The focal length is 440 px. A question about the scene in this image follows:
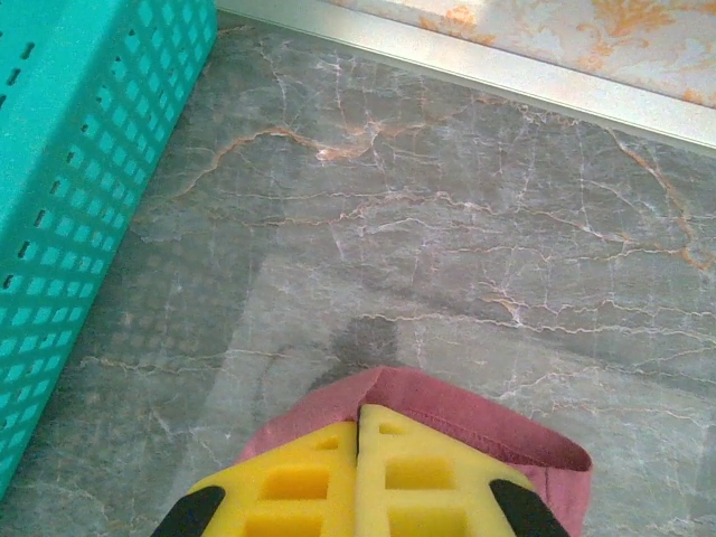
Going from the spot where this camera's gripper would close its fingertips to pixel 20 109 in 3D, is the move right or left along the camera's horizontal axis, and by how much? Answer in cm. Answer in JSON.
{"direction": "left", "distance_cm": 7.8}

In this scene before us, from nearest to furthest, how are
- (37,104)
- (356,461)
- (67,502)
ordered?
(356,461) → (37,104) → (67,502)

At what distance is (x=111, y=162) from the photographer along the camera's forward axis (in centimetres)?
15.9

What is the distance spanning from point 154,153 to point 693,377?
25.7 cm

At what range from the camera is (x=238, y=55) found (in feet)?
0.721

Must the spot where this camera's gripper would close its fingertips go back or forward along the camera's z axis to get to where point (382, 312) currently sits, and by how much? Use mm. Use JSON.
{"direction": "forward", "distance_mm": 104}

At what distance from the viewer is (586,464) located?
7.29 inches

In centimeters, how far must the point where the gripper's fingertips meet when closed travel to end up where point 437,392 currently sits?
10.4

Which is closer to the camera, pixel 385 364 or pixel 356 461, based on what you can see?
pixel 356 461

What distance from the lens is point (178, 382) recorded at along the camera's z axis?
0.639ft

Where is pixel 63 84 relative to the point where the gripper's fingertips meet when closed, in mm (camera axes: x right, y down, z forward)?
(-70, -79, 10)

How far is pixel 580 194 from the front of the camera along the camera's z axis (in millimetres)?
204

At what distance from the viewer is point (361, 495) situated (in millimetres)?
61

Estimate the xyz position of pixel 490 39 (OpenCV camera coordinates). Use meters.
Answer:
(0.072, -0.120, 0.228)

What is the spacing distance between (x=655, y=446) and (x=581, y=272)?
0.080 meters

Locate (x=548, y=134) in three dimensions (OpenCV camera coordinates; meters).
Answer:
(0.094, -0.065, 0.209)

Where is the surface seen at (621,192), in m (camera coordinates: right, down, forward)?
(0.126, -0.036, 0.204)

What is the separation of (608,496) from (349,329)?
0.424ft

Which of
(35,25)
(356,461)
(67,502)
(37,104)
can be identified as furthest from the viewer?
(35,25)

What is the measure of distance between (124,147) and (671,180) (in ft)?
0.783

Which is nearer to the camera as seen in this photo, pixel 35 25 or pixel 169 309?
pixel 169 309

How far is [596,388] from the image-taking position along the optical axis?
0.190m

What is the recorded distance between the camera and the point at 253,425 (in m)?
0.191

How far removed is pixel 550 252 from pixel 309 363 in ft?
0.395

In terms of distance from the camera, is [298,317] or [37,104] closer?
[37,104]

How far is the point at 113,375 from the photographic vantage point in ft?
0.643

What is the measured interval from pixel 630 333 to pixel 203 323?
19.1 centimetres
